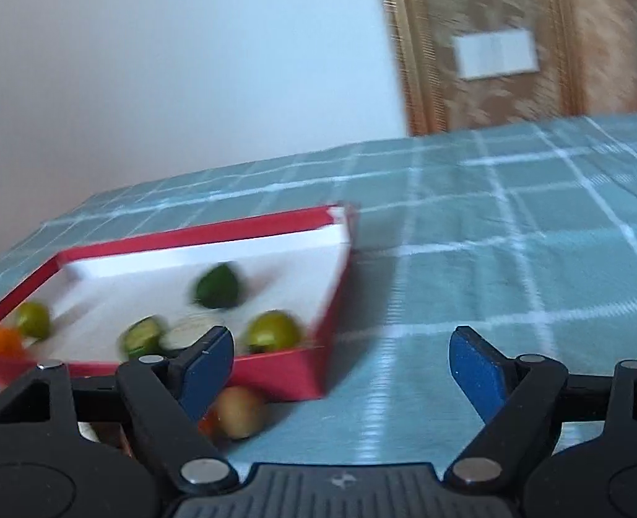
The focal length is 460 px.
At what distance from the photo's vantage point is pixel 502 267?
307 millimetres

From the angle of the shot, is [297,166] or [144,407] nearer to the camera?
[144,407]

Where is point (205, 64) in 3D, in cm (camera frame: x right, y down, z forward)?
(-24.7, -41.1, 91.0)

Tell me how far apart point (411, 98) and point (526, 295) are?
26.97 inches

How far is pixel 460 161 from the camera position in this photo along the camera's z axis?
0.541 m

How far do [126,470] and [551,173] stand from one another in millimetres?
487

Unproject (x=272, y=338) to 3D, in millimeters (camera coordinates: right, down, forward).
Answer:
(-25, 43, 249)

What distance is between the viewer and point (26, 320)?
33.5 centimetres

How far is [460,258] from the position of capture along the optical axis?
0.332m

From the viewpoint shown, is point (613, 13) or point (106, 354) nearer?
point (106, 354)

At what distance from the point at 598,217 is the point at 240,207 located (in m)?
0.400

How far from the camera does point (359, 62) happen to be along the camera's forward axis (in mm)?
920

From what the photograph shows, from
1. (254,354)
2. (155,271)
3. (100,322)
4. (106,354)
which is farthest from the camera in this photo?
(155,271)

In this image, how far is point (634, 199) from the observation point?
34.5 centimetres

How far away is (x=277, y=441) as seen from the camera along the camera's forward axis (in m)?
0.212

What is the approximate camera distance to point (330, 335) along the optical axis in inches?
10.32

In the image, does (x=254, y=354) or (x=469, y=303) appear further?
(x=469, y=303)

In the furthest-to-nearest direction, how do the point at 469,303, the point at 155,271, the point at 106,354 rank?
the point at 155,271
the point at 106,354
the point at 469,303

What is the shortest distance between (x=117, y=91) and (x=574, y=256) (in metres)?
0.966

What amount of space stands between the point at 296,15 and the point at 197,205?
0.519 metres

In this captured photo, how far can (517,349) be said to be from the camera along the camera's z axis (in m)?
0.231

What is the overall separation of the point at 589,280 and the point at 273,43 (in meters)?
0.833

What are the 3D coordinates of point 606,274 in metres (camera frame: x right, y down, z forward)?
(0.190, 0.014, 0.265)
